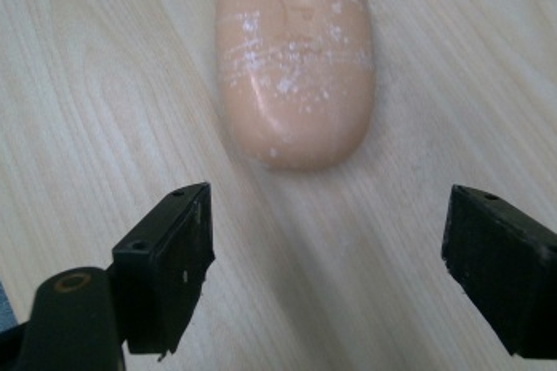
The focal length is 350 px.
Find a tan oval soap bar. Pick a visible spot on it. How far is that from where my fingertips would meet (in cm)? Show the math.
Where the fingertips would meet: at (321, 199), depth ≈ 11.2 cm
Tan oval soap bar: at (293, 31), depth ≈ 11.8 cm
Forward = object depth - fingertip depth = 11.8 - 11.2 = 0.6 cm
Right of the fingertips ≈ -0.9 cm
Down from the fingertips ≈ -5.7 cm
Straight-line distance = sqrt(forward^2 + right^2 + down^2) = sqrt(0.6^2 + (-0.9)^2 + (-5.7)^2) = 5.8 cm
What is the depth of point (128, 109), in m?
0.14
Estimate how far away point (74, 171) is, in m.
0.14
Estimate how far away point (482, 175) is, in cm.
14.0
